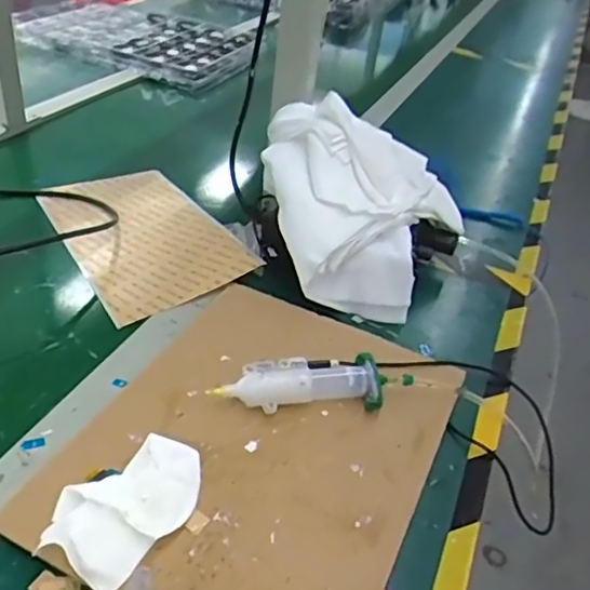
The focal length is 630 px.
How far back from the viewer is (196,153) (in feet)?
3.58

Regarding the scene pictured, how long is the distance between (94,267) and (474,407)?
16.52 inches

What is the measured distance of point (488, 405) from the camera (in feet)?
1.82

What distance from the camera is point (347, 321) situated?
0.65 m

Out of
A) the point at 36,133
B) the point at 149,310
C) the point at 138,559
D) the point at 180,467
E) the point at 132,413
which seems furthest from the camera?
the point at 36,133

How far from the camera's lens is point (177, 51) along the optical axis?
124.6cm

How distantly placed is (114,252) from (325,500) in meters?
0.39

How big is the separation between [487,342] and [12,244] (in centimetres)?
53.3

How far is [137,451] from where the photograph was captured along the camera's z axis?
47.3 cm

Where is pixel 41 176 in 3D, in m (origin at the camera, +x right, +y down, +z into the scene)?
(-0.386, -0.180, 0.962)

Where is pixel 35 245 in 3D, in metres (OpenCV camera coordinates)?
(-0.292, -0.055, 0.710)

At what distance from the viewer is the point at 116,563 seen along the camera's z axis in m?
0.40

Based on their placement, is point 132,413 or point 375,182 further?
point 375,182

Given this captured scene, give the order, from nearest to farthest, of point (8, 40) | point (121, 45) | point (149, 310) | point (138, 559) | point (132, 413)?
point (138, 559) → point (132, 413) → point (149, 310) → point (8, 40) → point (121, 45)

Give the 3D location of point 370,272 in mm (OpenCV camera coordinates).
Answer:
(77, -23, 648)

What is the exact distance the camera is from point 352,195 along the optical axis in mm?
658

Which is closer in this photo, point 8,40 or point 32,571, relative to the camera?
point 32,571

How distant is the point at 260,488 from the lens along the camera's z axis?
0.46m

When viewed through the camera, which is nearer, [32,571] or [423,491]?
[32,571]

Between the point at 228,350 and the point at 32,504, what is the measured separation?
0.21m

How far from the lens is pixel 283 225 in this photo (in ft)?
2.13

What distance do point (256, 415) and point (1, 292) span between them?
30.8 centimetres

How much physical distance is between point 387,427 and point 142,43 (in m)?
1.00
